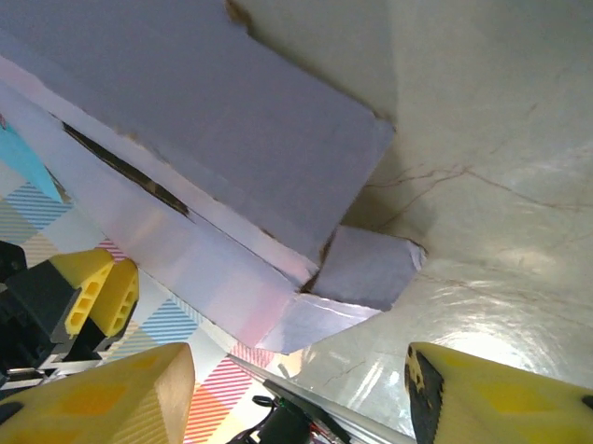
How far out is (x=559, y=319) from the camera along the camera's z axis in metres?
0.080

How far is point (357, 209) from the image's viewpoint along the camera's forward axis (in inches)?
3.95

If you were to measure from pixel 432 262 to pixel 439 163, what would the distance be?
3.3 cm

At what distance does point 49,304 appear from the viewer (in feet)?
0.801

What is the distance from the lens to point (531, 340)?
0.090 m

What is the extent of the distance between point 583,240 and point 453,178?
2.4 centimetres

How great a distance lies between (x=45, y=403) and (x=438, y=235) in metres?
0.086

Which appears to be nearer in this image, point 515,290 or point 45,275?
point 515,290

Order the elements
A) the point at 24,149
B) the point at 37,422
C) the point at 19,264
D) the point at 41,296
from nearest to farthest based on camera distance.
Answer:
the point at 37,422 < the point at 41,296 < the point at 19,264 < the point at 24,149

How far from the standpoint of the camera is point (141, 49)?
8.2 cm

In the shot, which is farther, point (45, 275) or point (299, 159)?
point (45, 275)

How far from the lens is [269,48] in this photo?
80 mm

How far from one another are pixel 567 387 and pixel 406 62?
2.56 inches

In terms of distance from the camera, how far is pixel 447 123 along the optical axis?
65mm

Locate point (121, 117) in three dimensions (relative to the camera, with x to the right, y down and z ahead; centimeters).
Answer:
(-3.8, -2.3, 8.0)

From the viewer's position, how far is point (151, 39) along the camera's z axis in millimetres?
82

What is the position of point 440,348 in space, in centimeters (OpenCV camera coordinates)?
(3.3, 2.9, 8.5)

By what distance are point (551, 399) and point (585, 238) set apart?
29mm

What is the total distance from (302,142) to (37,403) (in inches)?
2.69

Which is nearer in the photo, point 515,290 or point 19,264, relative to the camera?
point 515,290

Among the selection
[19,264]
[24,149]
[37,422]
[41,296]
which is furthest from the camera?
[24,149]

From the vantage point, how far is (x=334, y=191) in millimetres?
74

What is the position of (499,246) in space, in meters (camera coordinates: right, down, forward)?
(0.042, 0.005, 0.076)
